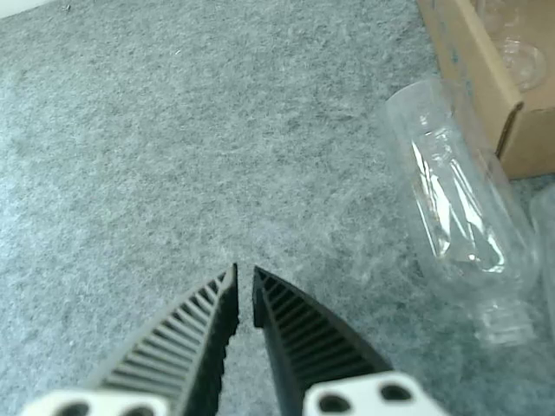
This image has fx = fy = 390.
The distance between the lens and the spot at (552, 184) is 7.1 in.
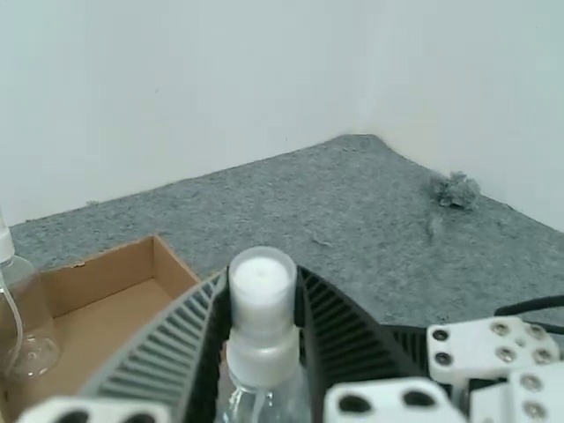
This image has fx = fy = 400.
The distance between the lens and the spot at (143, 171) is 20.9 in.
